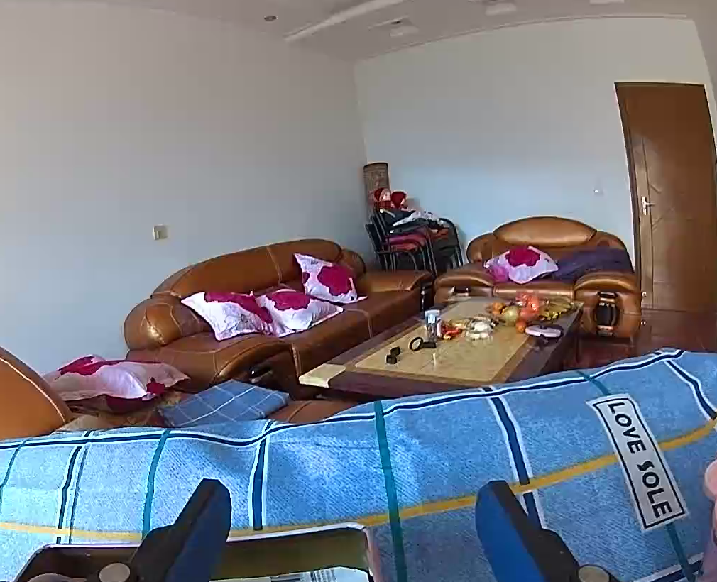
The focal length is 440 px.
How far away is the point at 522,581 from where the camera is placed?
2.90 inches

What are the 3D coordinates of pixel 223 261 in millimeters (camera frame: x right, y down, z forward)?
(-865, -208, 2728)

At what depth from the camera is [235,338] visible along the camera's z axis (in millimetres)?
2055

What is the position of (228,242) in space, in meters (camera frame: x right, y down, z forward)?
(-0.914, -0.366, 3.016)

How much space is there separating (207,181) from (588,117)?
3.272m

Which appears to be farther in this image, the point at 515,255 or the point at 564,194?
the point at 564,194

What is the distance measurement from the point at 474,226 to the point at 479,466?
406.2 centimetres

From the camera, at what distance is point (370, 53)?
4199 millimetres

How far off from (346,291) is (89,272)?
1694mm

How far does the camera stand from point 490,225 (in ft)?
13.127

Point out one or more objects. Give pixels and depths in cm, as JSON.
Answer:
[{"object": "tray", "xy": [299, 556], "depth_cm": 18.9}]

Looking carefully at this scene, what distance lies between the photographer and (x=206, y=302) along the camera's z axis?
2244 millimetres

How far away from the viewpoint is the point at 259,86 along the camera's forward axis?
331.8cm

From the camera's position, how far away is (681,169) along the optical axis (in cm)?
303.3

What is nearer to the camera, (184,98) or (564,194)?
(184,98)

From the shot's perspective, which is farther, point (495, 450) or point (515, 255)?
point (515, 255)

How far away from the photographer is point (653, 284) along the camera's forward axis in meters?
3.330

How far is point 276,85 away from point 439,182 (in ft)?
5.904
